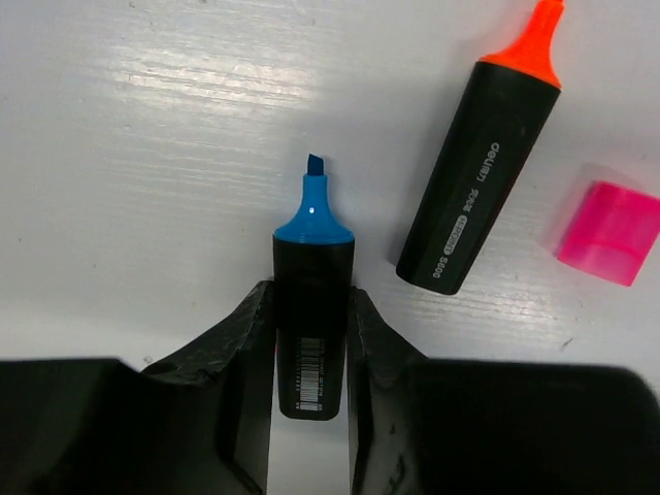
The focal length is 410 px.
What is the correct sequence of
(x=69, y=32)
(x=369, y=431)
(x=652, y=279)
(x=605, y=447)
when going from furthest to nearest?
1. (x=652, y=279)
2. (x=69, y=32)
3. (x=369, y=431)
4. (x=605, y=447)

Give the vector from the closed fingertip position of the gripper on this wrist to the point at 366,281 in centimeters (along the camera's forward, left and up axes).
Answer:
(0.2, -2.0, 0.6)

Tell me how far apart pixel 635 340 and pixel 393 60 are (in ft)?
0.474

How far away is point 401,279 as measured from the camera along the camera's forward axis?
0.151 meters

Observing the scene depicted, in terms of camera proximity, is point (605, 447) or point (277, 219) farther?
point (277, 219)

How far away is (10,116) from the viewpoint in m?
0.132

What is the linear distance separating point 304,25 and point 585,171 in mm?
107

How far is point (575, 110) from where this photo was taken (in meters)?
0.134

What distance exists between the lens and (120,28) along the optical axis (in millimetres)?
125

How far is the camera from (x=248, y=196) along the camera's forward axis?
0.141 metres

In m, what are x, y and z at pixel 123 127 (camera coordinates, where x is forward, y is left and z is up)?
(0.134, 0.069, 0.041)

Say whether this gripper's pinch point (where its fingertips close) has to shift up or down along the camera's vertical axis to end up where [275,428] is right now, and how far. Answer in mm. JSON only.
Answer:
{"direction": "down", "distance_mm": 59}

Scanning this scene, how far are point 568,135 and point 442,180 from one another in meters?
0.049

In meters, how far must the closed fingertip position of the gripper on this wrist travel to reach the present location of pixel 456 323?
0.057

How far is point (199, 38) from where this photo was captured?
0.414ft

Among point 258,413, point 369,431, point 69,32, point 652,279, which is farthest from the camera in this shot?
point 652,279

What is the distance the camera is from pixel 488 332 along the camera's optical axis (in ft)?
0.519

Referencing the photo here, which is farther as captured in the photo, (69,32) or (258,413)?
(69,32)

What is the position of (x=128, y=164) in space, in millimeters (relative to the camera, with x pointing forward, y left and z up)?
(137, 69, 30)

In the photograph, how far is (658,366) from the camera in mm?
164

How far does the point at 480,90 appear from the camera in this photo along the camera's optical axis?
12.0 cm

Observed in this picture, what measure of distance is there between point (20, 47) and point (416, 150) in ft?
0.428

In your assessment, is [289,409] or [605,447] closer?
[605,447]

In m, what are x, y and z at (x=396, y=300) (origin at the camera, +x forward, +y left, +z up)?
(0.154, -0.025, -0.019)

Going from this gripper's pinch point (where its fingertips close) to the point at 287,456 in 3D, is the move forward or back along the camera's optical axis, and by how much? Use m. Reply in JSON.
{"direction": "forward", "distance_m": 0.026}

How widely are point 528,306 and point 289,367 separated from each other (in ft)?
0.309
